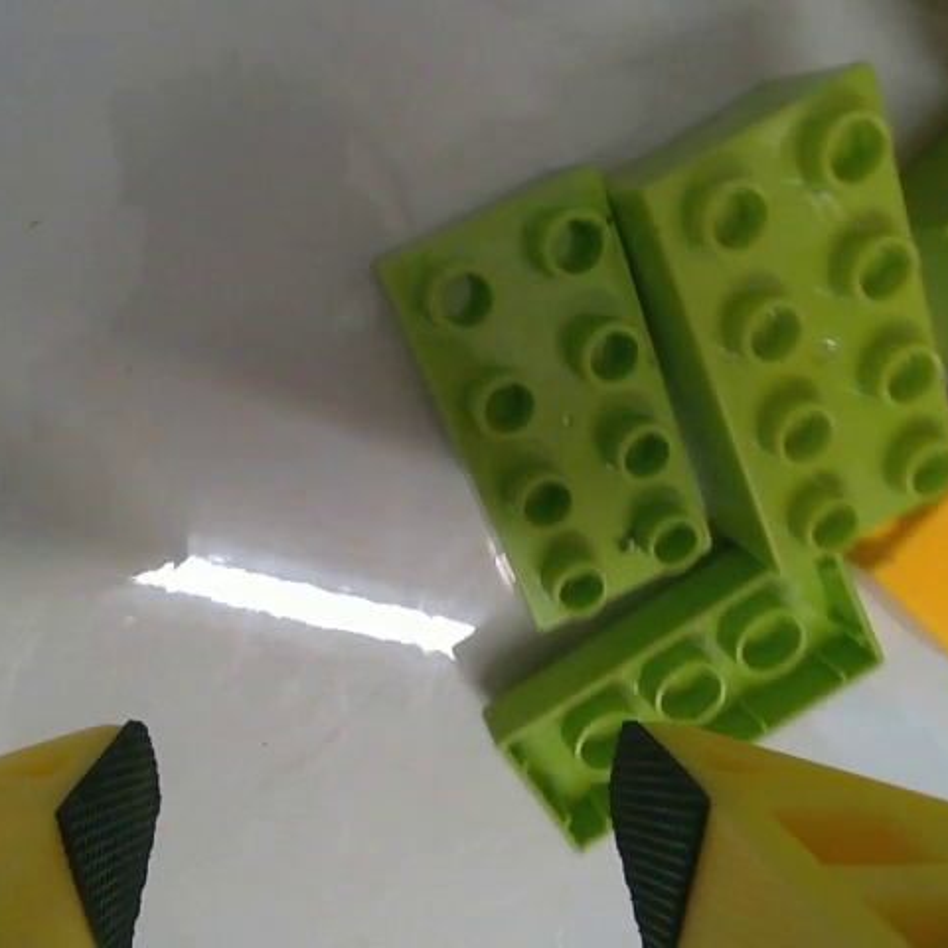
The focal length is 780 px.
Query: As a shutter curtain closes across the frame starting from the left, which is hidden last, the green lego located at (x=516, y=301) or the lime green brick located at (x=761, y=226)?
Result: the lime green brick
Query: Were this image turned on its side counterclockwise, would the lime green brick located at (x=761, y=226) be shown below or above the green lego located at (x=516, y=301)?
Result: above
